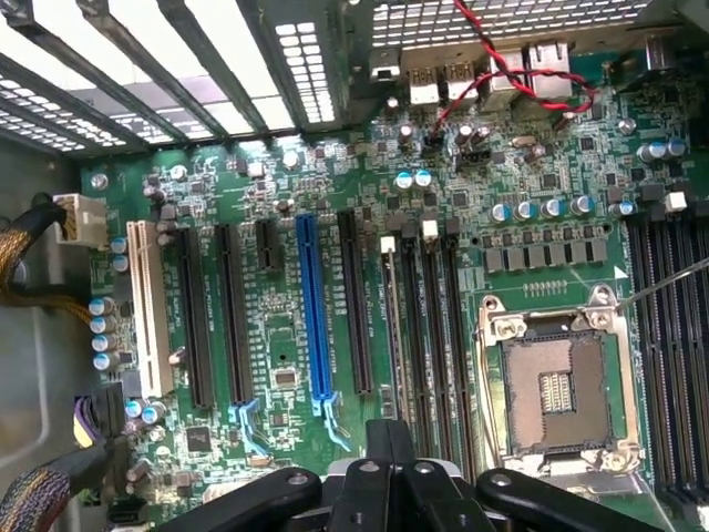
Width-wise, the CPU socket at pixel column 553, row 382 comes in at 3.0 inches.
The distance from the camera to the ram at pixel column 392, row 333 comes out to 8.7 inches.
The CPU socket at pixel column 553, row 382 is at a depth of 8.6 inches.
